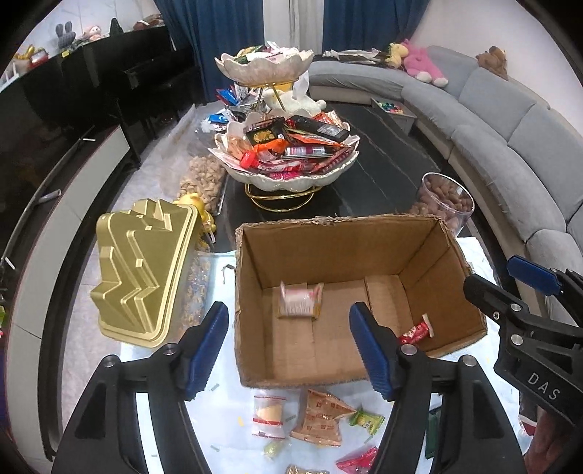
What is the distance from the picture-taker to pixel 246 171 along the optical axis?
1.129 ft

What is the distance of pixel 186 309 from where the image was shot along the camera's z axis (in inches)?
10.25

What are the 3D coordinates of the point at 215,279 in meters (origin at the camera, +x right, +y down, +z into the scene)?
(-0.119, 0.052, 0.351)

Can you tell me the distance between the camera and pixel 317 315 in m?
0.301

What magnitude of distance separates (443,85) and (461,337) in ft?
7.344

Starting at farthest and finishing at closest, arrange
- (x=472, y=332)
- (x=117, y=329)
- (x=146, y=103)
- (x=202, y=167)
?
1. (x=146, y=103)
2. (x=202, y=167)
3. (x=117, y=329)
4. (x=472, y=332)

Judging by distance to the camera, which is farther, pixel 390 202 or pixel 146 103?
pixel 146 103

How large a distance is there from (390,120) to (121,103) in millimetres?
1559

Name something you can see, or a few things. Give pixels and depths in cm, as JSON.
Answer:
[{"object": "brown open-topped cardboard box", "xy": [328, 252], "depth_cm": 26.0}]

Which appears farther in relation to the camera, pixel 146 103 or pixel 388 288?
pixel 146 103

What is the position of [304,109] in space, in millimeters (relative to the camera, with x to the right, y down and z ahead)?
(36, -332, 466)

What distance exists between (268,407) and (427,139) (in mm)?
1746

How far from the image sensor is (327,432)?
0.645 feet

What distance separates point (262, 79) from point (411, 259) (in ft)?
1.287

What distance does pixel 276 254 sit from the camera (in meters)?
0.254

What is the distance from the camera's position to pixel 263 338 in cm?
28.3

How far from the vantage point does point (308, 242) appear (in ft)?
0.791

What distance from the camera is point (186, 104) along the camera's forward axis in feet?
5.377
